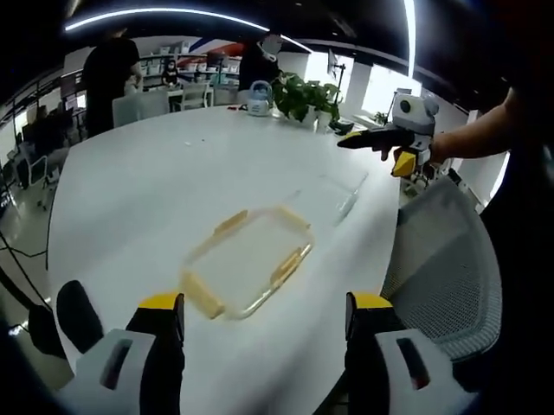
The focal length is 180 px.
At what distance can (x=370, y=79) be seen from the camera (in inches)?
152.31

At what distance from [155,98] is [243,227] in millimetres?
1406

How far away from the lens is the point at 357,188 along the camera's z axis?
1.460 feet

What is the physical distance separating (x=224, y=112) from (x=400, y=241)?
3.367 feet

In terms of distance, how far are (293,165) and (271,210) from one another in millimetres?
207

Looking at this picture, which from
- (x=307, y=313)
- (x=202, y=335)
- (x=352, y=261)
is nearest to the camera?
(x=202, y=335)

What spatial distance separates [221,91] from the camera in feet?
7.626

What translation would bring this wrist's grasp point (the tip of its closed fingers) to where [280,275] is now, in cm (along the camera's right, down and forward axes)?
(1.3, 2.6, 7.9)

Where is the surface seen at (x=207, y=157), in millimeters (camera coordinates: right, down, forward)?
(-168, -134, 442)

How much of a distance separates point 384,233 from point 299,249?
0.721 ft

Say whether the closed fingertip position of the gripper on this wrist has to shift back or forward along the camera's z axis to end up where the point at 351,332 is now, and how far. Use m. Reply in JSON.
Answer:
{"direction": "back", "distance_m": 0.051}

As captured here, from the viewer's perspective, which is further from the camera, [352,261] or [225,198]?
[225,198]

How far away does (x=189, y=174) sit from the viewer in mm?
369

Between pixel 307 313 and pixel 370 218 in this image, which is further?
pixel 370 218

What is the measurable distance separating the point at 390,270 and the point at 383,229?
0.290 ft

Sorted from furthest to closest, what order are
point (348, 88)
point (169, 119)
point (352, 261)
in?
point (348, 88), point (169, 119), point (352, 261)

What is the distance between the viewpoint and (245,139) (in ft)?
1.915

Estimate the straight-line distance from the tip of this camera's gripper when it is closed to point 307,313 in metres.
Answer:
0.102

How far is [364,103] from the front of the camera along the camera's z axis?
14.047 ft

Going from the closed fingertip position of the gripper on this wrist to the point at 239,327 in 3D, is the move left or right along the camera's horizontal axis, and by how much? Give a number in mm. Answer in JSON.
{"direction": "left", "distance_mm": 32}

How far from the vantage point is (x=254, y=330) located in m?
0.161

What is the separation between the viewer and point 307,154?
56.5 centimetres

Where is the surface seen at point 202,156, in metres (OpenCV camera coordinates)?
(-0.182, -0.136, 0.440)

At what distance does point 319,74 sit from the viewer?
4.507 meters

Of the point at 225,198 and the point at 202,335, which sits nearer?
the point at 202,335

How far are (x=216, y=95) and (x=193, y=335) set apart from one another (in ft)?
9.856

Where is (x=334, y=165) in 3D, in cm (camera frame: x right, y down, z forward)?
(19.3, -13.6, 53.5)
